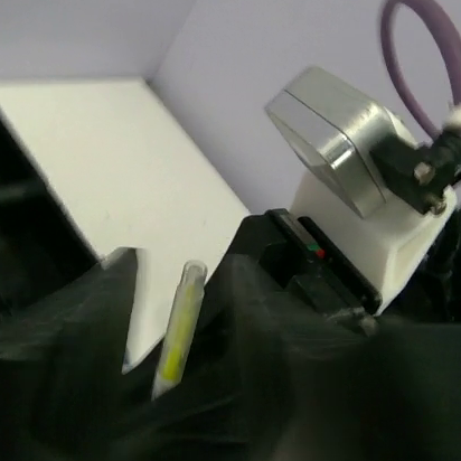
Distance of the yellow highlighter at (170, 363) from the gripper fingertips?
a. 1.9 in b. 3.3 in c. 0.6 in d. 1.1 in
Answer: a. 1.9 in
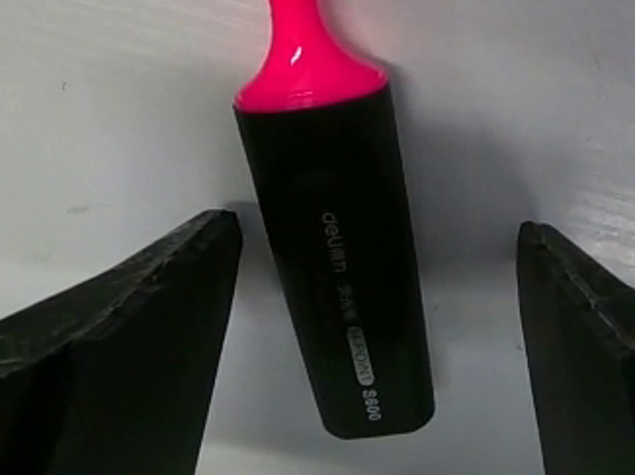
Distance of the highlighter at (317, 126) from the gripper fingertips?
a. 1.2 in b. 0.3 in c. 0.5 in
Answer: a. 1.2 in
